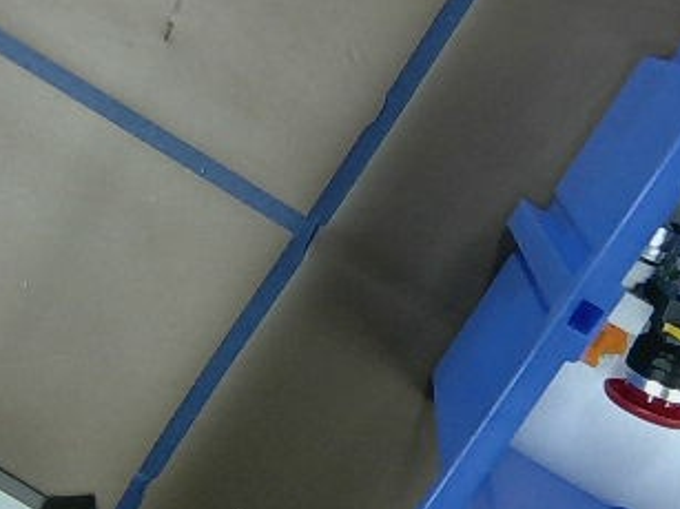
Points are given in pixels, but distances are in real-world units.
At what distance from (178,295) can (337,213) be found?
0.278 ft

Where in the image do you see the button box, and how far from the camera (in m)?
(568, 304), 0.331 m

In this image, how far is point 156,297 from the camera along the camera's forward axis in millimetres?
480

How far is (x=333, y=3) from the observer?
439 mm

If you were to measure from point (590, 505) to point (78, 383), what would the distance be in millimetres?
242

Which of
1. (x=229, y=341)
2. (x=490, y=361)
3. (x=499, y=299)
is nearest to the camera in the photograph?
(x=490, y=361)

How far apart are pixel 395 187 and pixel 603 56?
106 millimetres

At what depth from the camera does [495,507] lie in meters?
0.397

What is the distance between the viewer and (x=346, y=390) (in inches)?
19.23

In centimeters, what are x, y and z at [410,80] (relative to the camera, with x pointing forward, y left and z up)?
(44.6, -3.1, 7.6)

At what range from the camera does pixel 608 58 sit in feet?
1.444

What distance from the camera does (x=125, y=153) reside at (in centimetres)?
46.2

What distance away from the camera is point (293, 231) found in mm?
468

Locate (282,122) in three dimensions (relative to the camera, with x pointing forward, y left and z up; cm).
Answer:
(45.4, 2.6, 5.9)

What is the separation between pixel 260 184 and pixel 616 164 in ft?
0.532

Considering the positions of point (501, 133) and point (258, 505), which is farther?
point (258, 505)

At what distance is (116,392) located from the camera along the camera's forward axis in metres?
0.494

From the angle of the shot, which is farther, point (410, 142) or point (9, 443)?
point (9, 443)
